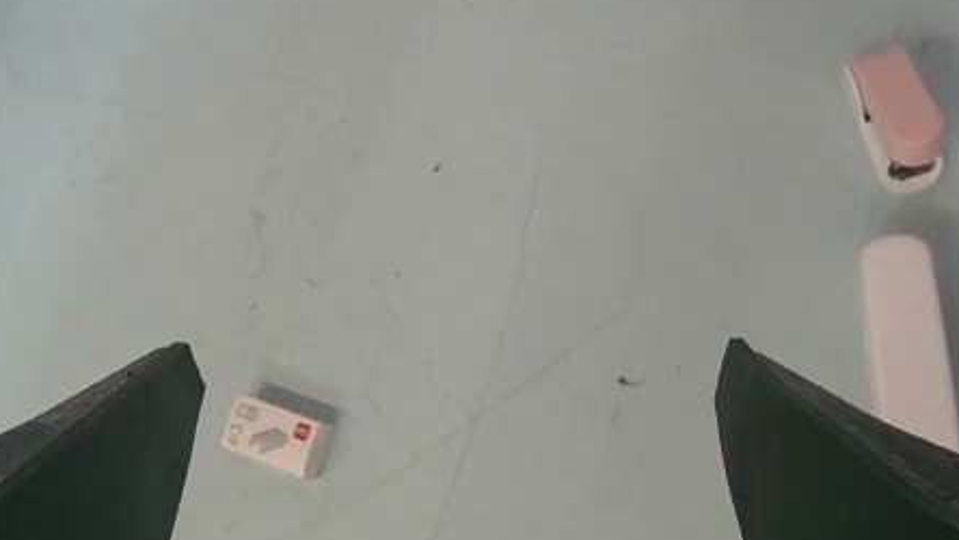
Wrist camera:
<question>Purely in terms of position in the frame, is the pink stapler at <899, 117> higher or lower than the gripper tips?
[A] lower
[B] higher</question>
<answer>B</answer>
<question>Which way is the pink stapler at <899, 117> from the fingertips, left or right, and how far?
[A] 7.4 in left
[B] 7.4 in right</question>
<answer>B</answer>
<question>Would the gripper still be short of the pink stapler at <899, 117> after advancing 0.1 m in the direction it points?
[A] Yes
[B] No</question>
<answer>A</answer>
